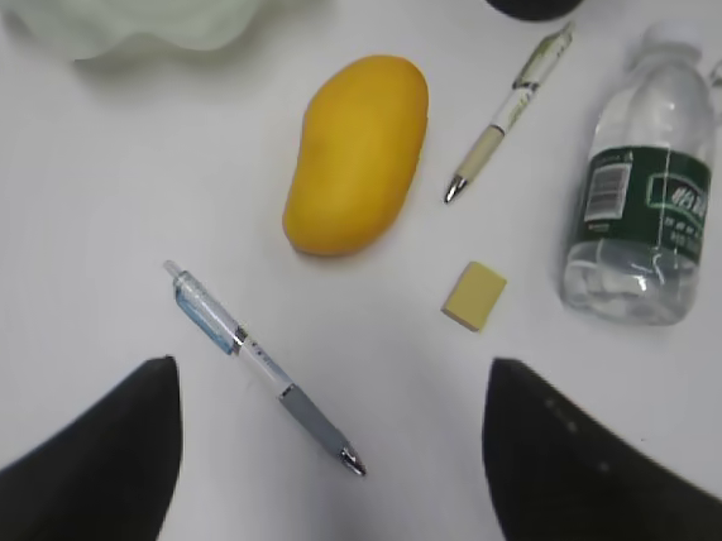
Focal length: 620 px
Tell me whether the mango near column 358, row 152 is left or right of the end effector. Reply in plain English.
right

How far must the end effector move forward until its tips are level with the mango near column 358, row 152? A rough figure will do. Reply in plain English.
Roughly 201 mm ahead of the tips.

